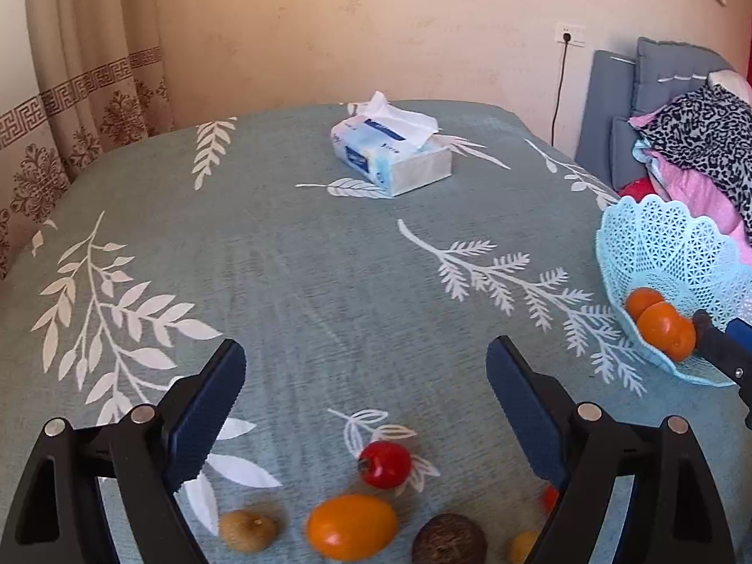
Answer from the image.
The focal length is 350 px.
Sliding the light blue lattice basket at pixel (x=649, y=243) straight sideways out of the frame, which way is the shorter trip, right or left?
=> right
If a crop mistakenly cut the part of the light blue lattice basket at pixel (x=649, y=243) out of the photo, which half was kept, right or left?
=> left
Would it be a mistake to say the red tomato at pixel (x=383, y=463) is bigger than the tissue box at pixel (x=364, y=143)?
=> yes
